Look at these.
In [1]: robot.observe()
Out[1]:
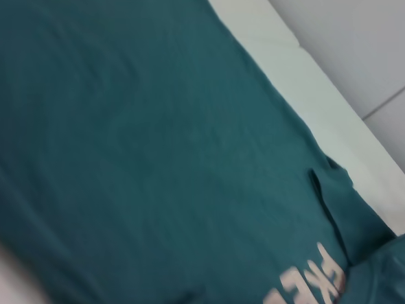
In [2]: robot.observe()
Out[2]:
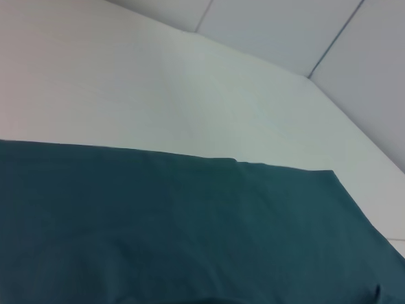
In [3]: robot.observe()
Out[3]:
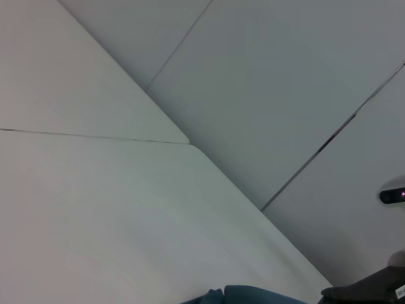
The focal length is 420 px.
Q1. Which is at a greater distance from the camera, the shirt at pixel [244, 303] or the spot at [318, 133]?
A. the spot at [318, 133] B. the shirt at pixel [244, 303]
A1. A

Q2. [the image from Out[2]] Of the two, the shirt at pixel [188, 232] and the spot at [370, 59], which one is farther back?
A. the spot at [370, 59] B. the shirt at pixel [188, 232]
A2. A

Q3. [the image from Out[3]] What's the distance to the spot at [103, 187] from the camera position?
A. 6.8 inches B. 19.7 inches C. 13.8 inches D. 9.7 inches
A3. B

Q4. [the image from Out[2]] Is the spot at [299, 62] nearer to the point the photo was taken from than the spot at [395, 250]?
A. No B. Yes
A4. A

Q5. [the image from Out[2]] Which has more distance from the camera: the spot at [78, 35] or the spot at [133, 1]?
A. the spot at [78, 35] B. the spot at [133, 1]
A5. B

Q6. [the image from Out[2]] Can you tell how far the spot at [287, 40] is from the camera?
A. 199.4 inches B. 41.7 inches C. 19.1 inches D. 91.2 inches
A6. B

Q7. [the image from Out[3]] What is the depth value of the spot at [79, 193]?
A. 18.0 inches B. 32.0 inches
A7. A

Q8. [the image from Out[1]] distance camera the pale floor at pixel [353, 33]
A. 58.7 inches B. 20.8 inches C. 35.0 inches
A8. C

